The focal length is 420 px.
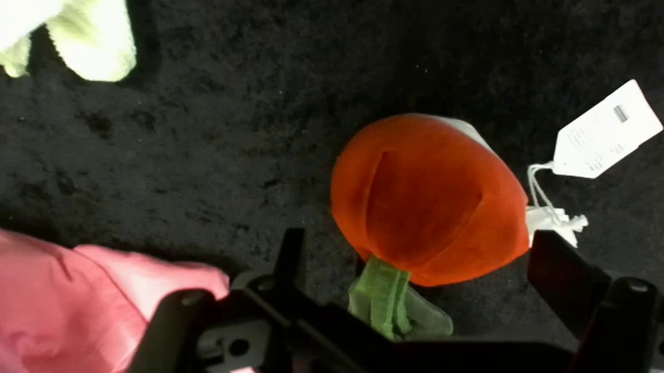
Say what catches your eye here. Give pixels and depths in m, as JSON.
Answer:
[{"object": "black-draped counter", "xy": [230, 137], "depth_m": 0.213}, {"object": "orange plush", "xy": [425, 206], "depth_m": 0.155}]

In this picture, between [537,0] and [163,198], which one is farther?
[163,198]

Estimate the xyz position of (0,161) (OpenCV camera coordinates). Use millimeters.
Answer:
(-167, -13, 216)

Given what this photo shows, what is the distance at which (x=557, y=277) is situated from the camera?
0.139m

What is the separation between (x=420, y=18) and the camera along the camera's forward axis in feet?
0.631

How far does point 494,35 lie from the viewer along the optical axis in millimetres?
195

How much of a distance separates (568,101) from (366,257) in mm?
128

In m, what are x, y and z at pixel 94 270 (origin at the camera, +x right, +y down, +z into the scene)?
(-0.127, 0.045, 0.228)

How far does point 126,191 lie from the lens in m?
0.224

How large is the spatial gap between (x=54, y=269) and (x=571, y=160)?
0.275m

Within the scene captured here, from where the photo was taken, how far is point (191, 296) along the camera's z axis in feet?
0.348

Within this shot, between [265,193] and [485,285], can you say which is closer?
[265,193]

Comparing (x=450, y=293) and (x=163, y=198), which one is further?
(x=450, y=293)

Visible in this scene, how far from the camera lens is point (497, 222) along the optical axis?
15.7cm

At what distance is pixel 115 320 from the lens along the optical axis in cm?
22.0

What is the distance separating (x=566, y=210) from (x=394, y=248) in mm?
126

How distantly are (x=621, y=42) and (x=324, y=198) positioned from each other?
6.41 inches

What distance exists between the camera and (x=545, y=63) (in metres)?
0.200
